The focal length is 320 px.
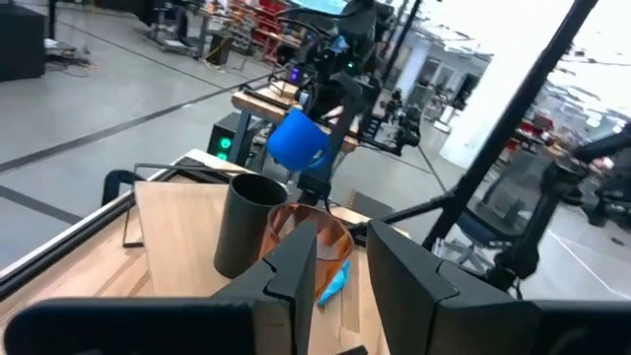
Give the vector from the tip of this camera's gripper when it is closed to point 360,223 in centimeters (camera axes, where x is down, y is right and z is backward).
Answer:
(10.4, 11.1, -79.8)

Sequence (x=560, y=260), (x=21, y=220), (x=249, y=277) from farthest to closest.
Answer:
(x=560, y=260)
(x=21, y=220)
(x=249, y=277)

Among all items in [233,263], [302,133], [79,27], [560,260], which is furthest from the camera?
[79,27]

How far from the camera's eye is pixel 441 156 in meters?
5.401

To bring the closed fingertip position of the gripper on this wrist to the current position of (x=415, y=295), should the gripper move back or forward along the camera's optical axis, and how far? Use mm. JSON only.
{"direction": "back", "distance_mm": 40}

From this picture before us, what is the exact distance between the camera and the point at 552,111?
5040 millimetres

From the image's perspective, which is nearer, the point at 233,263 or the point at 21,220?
the point at 233,263

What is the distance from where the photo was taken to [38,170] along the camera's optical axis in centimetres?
201.9

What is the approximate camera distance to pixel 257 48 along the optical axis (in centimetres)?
580.5

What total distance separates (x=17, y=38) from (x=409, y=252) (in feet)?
12.995

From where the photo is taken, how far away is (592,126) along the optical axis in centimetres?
480.4

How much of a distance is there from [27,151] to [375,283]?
2.852 meters

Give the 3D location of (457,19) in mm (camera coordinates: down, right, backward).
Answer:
(-2478, 2162, -4875)

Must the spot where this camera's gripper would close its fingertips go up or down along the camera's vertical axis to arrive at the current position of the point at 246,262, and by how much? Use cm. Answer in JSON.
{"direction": "down", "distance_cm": 9.0}

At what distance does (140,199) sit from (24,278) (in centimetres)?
19.9

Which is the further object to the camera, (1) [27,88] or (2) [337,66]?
(1) [27,88]

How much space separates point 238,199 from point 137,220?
0.418 m

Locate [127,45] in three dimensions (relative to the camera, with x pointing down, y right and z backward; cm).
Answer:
(-220.4, -311.7, -519.0)

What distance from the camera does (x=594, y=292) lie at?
10.978 feet

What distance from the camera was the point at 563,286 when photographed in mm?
3245

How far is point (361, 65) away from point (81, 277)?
0.606m

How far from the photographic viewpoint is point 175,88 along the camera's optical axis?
4366 millimetres

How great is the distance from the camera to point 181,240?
0.461 m

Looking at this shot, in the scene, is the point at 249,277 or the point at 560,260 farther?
the point at 560,260

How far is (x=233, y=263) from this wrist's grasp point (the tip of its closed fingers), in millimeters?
347

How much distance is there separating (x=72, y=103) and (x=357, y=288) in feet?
11.178

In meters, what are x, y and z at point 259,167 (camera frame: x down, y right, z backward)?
(-0.115, -0.511, -2.828)
